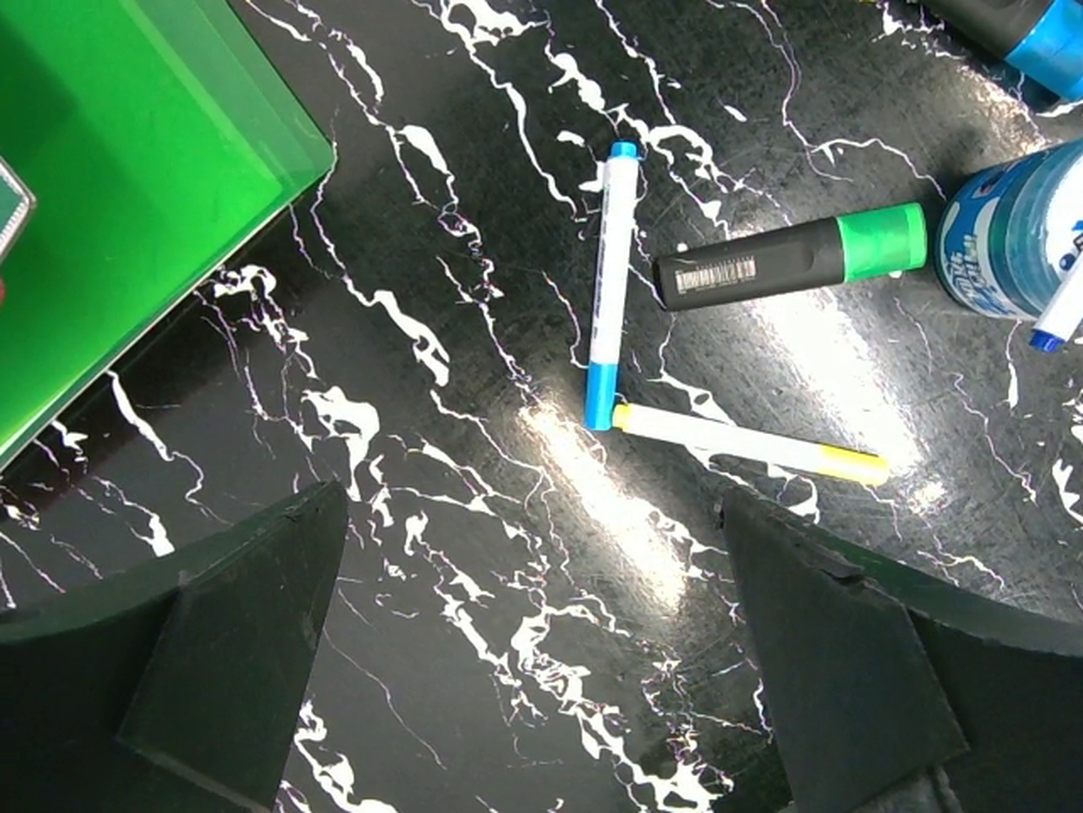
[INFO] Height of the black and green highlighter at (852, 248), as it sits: 17 millimetres.
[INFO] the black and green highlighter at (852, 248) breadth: 26 millimetres.
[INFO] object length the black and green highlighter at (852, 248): 108 millimetres.
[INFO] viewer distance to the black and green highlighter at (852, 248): 264 millimetres.
